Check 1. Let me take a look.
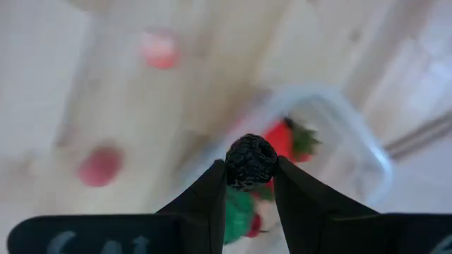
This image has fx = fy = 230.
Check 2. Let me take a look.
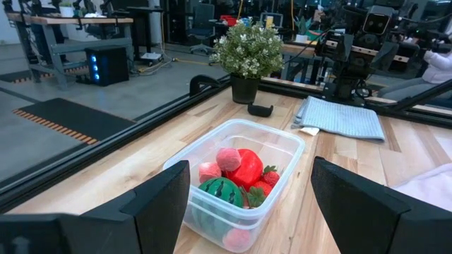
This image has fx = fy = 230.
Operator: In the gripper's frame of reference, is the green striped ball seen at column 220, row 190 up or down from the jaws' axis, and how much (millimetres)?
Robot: Down 95 millimeters
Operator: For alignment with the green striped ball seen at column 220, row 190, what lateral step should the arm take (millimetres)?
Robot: Left 19 millimeters
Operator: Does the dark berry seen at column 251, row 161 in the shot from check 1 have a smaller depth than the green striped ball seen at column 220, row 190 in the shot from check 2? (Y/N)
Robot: Y
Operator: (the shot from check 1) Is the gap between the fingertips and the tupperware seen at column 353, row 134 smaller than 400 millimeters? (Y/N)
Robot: Y
